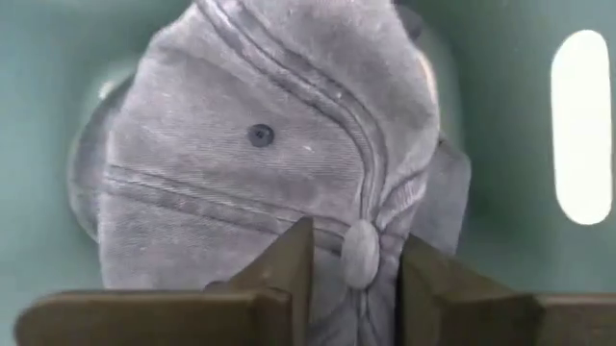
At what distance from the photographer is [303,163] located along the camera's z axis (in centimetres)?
11.9

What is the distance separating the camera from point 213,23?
4.63 inches

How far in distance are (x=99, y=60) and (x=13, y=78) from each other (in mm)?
67

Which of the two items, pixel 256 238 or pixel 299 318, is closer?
pixel 299 318

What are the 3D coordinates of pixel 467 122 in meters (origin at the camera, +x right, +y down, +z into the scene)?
(0.094, -0.030, 0.187)

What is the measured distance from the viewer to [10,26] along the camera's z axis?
0.723 feet

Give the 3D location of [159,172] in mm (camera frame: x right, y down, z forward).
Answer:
(-64, 0, 132)

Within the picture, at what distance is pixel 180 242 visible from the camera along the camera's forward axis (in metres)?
0.133

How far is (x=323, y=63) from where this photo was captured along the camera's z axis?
0.111 m

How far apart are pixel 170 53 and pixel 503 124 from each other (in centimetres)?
18.3

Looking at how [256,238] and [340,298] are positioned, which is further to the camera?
[256,238]

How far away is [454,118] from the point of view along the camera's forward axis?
0.615ft

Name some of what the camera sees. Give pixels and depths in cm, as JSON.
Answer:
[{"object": "hat", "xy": [260, 164], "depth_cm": 12.5}]

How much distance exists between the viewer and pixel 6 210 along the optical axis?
211 mm

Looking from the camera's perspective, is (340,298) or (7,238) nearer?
(340,298)

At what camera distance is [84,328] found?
0.036m

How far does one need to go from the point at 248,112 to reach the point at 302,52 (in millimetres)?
31
